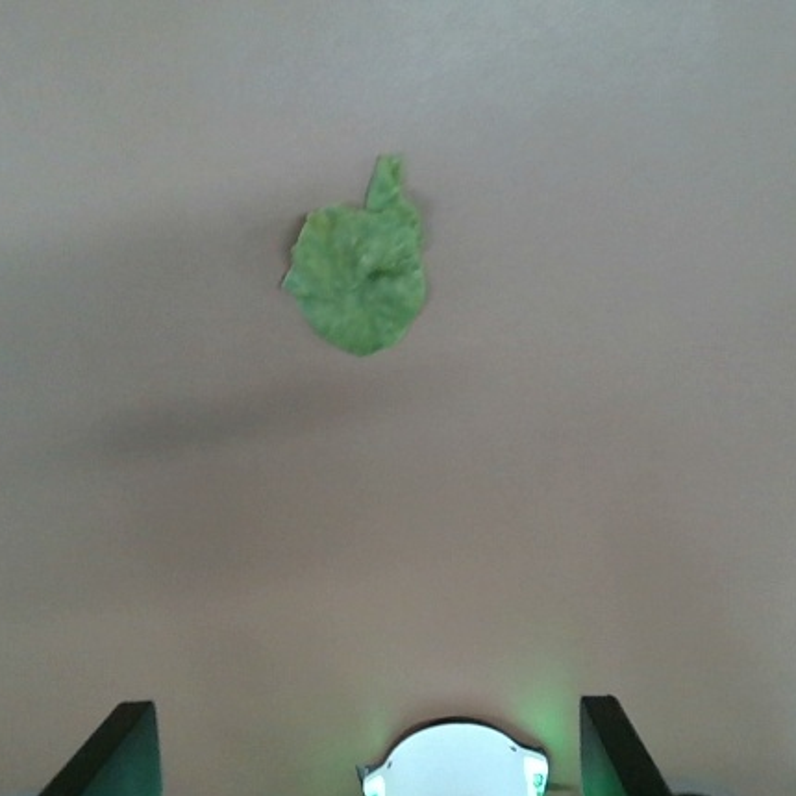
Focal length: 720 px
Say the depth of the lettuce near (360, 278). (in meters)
The z-distance from the camera to the lettuce near (360, 278) is 0.500 m.
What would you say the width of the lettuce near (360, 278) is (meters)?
For the lettuce near (360, 278), the width is 0.108 m.
